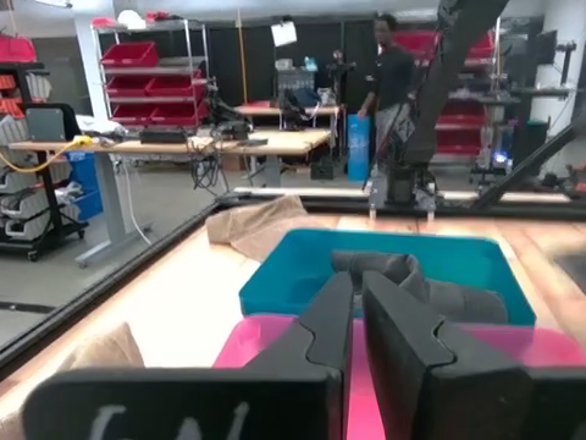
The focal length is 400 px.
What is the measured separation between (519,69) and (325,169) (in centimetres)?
201.7

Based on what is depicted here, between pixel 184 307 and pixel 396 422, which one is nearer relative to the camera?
pixel 396 422

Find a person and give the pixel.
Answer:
[391, 73]

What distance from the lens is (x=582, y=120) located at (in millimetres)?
288

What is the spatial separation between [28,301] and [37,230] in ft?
2.52

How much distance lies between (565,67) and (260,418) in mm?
4250

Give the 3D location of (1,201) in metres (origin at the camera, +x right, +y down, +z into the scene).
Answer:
(-2.009, -0.131, 2.870)

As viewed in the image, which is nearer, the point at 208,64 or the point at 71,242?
the point at 71,242

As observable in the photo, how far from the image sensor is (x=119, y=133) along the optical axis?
8.518 feet

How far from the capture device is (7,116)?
8.544 ft

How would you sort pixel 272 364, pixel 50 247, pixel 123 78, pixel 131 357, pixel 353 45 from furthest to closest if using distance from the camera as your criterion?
pixel 123 78 → pixel 353 45 → pixel 50 247 → pixel 131 357 → pixel 272 364

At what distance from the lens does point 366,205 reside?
0.77m

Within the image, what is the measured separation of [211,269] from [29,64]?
2839 mm

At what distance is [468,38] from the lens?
0.53m

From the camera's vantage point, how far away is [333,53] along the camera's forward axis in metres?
4.49

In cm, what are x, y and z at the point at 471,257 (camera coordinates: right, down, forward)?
(22.6, 4.7, 48.2)

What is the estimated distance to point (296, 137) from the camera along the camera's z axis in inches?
100.90

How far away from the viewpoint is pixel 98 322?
1.538ft
